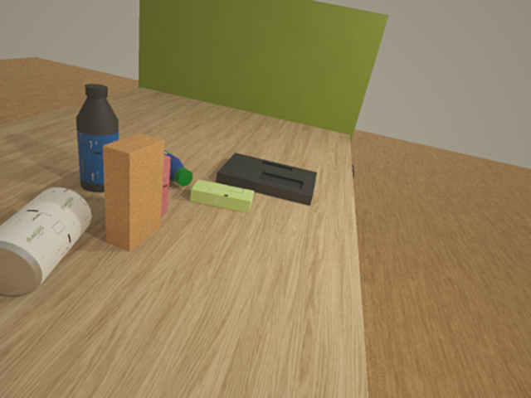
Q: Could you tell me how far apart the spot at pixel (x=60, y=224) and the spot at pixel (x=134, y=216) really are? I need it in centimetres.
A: 8 centimetres
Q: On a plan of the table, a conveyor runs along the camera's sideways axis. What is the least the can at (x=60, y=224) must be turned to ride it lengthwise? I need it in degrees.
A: 89°
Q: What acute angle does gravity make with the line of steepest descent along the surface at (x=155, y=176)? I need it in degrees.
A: 0°
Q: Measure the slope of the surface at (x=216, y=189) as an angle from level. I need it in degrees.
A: 1°
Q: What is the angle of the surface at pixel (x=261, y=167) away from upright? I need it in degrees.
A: 88°
